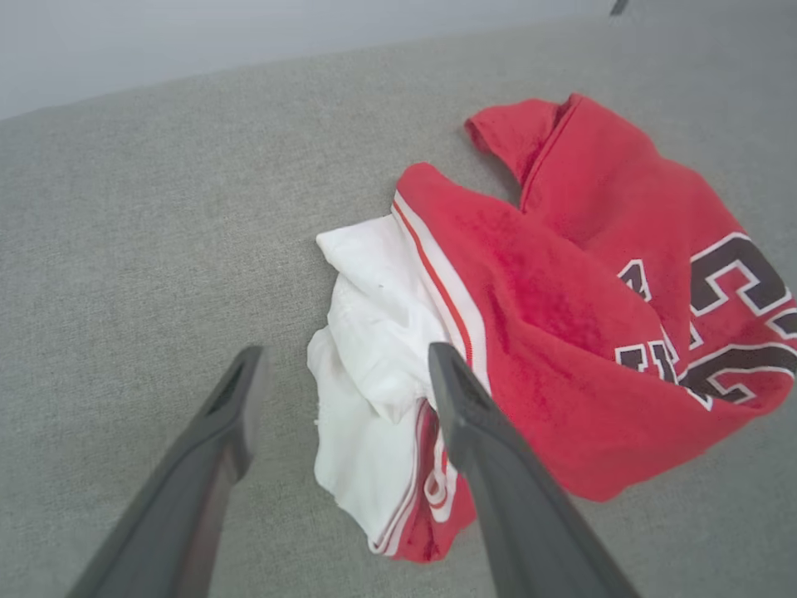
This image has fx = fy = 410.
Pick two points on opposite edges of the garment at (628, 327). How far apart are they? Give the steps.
Physical size: about 22.9 cm
Endpoints: (469, 121), (716, 441)
Apparent size = sqrt((716 - 469)^2 + (441 - 121)^2) = 404 px
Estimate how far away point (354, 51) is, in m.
0.355
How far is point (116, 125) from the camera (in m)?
0.321
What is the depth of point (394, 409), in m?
0.184
